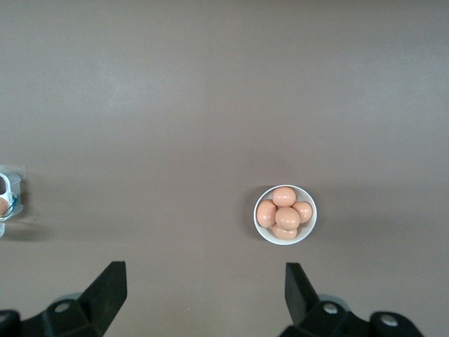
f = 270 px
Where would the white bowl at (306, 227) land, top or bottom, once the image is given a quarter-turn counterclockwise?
top

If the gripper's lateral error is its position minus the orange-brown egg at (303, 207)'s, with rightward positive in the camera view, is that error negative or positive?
negative

